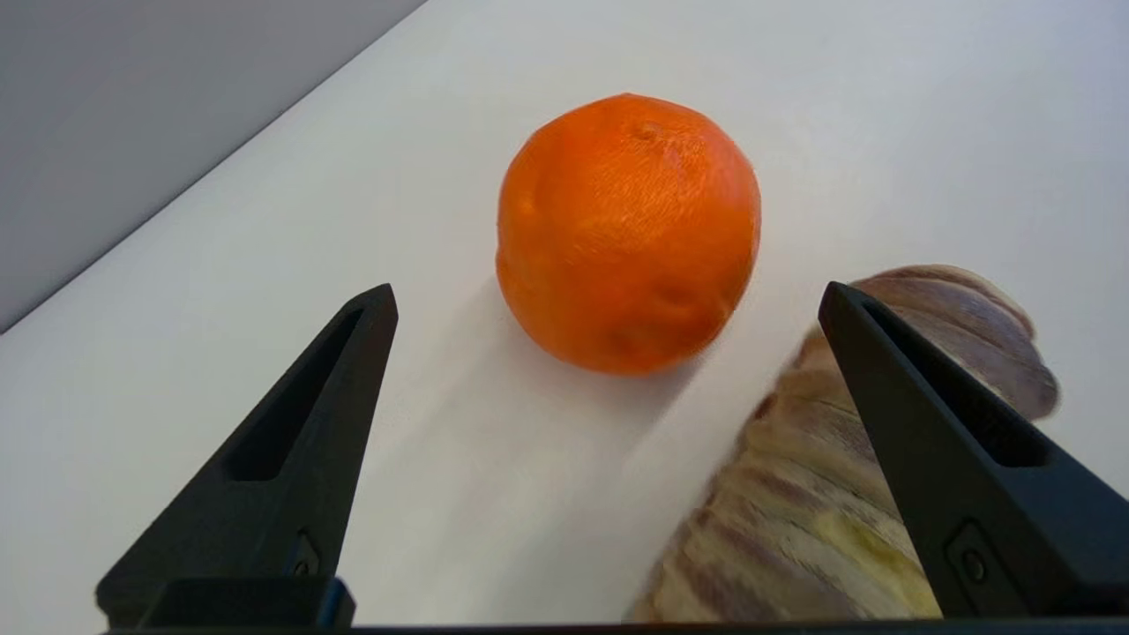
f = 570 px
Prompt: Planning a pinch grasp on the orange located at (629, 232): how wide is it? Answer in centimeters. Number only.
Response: 6.8

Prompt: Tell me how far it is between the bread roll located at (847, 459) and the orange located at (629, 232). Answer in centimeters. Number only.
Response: 7.9

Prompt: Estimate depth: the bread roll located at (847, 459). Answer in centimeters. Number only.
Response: 14.2

